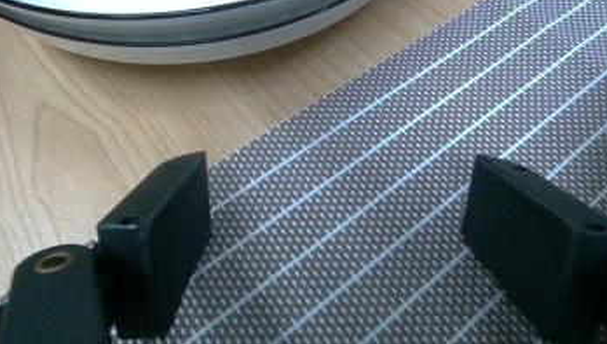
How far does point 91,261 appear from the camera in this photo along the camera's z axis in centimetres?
6.0

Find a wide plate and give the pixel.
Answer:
(192, 6)

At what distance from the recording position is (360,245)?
0.103 m

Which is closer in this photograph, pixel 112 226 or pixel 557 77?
pixel 112 226

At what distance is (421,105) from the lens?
0.408 feet

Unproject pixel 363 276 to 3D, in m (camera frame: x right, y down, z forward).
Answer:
(0.016, 0.027, 0.099)

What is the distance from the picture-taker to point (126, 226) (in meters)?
0.061

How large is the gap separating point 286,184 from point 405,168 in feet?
0.117

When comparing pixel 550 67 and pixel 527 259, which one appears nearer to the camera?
pixel 527 259

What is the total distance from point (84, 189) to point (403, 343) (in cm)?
9.7

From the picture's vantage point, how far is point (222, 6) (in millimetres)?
88

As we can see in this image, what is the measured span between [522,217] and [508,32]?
0.097 meters

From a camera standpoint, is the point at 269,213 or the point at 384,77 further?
the point at 384,77

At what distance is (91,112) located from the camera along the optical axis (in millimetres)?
123

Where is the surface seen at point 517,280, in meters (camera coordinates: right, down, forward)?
(0.042, 0.021, 0.075)

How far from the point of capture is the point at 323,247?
102 mm

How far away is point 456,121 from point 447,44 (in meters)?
0.034

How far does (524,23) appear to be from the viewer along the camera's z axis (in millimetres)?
142

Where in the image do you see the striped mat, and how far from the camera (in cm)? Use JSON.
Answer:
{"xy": [384, 163], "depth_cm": 11.4}
